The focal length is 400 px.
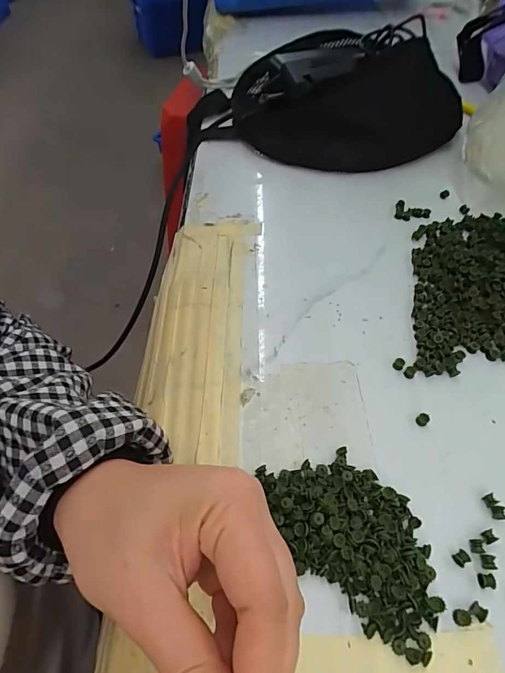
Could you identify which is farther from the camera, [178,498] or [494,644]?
[494,644]

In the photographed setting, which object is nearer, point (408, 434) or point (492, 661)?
point (492, 661)

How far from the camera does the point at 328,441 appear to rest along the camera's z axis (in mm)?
263

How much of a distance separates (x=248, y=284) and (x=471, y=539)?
23.4 cm

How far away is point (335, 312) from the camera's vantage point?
32.4 cm

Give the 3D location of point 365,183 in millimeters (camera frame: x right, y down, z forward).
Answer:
(118, -159, 417)

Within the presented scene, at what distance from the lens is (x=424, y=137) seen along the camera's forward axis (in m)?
0.443

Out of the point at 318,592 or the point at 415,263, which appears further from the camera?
the point at 415,263

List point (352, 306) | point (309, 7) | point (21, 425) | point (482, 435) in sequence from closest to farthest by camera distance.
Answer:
point (21, 425) → point (482, 435) → point (352, 306) → point (309, 7)

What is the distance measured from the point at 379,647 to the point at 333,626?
0.94 inches

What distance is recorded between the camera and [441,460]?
25.7cm

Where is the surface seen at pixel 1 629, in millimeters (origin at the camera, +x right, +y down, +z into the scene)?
(-120, 139, 191)

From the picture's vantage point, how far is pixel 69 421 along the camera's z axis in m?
0.176

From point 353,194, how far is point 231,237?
138 mm

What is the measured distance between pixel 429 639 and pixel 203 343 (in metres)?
0.218

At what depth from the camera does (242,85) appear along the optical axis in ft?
1.718

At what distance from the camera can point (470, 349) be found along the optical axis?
0.300 meters

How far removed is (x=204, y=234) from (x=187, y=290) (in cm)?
7.9

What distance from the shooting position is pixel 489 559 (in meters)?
0.220

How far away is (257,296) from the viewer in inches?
13.07

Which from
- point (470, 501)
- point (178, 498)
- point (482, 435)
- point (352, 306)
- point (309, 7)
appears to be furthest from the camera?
point (309, 7)

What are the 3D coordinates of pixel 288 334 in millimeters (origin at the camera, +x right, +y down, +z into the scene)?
(28, -2, 313)

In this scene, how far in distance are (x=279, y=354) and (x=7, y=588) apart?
0.677ft
